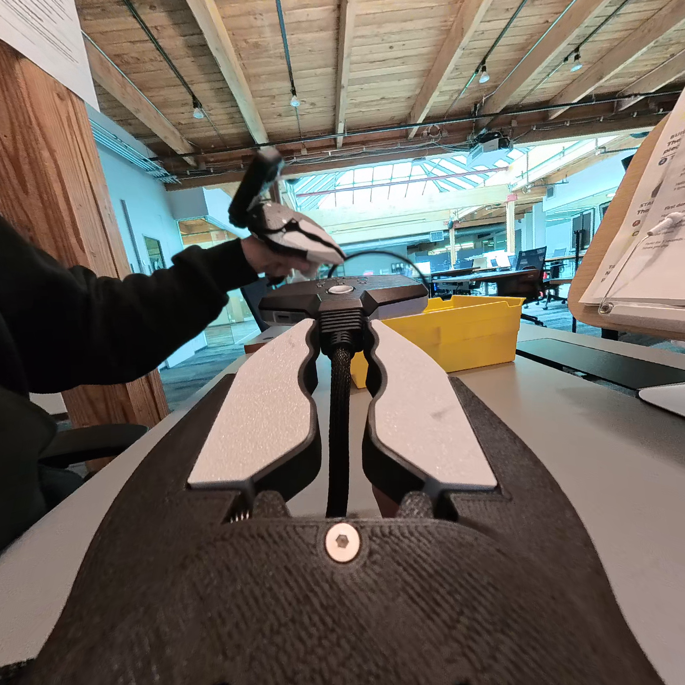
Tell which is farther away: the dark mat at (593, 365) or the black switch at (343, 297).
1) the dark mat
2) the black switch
1)
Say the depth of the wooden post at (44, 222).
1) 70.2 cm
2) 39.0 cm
1)
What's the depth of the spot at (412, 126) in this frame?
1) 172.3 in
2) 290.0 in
1)
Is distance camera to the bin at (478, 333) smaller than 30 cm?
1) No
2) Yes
1)
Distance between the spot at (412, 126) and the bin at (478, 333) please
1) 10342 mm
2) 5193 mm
2)
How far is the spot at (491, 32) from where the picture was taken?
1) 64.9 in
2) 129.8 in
2)
